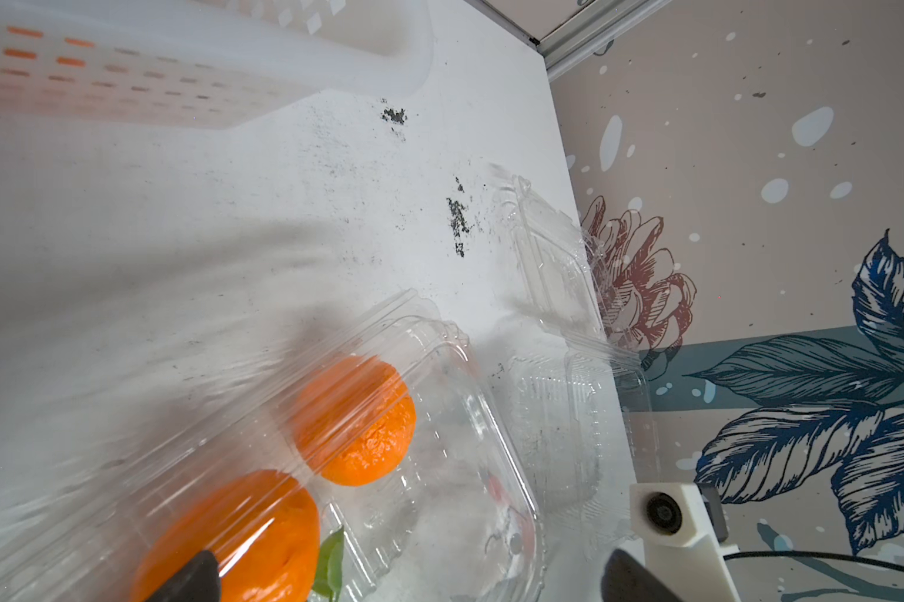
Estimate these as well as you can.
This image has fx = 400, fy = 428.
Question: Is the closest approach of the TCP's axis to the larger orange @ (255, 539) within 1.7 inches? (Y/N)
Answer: N

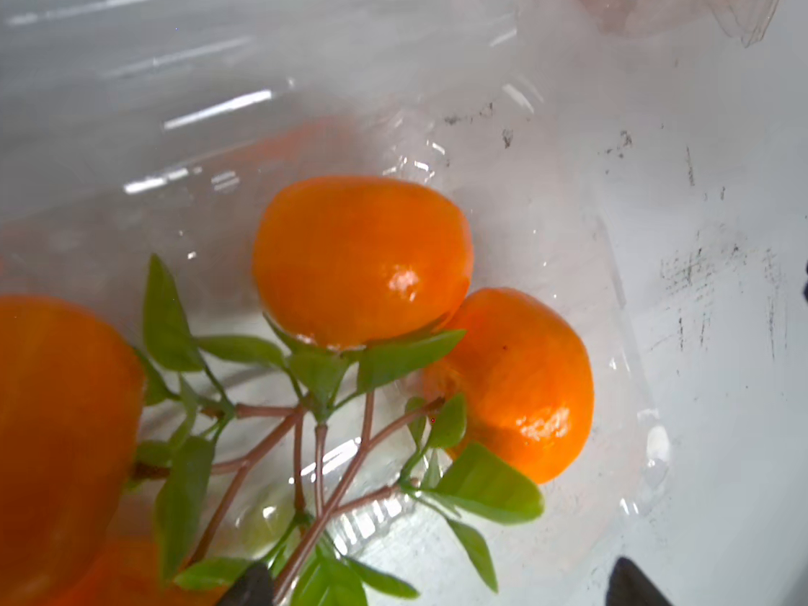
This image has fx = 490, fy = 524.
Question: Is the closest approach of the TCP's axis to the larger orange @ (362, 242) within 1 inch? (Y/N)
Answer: N

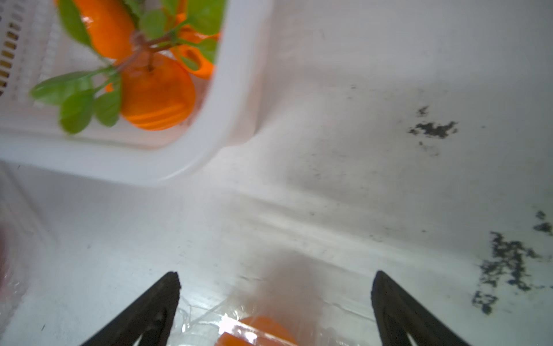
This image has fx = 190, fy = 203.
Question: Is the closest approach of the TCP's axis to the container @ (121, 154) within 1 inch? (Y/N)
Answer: N

